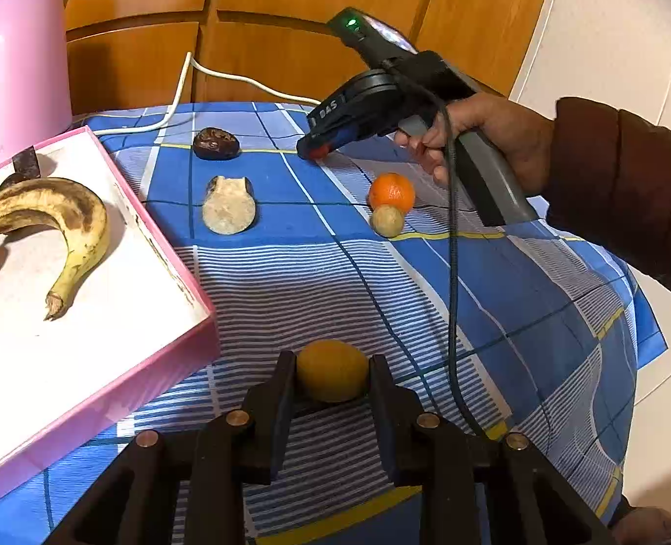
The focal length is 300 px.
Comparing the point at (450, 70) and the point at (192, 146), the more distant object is the point at (192, 146).
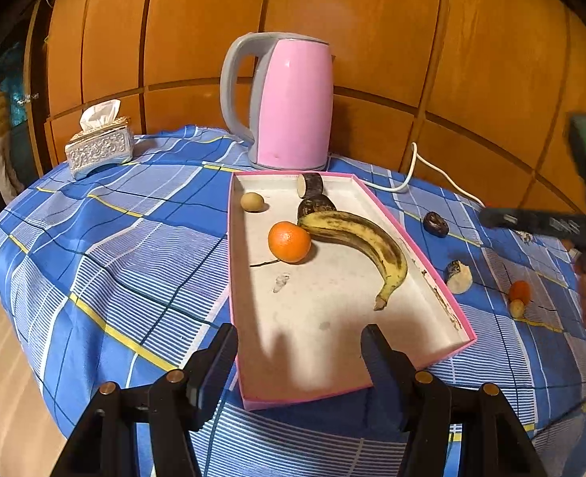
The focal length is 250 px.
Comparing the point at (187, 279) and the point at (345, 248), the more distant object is the point at (345, 248).
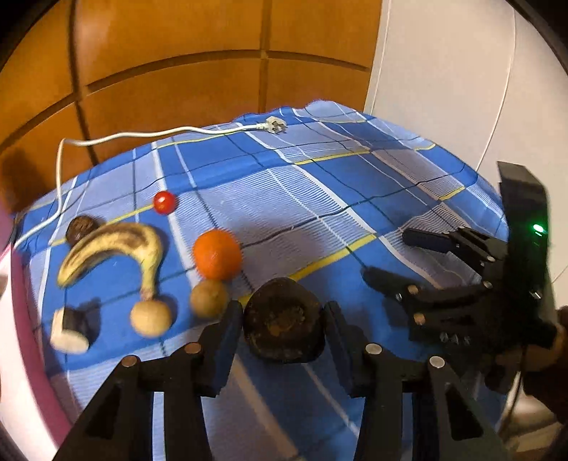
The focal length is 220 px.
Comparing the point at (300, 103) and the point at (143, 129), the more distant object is the point at (300, 103).
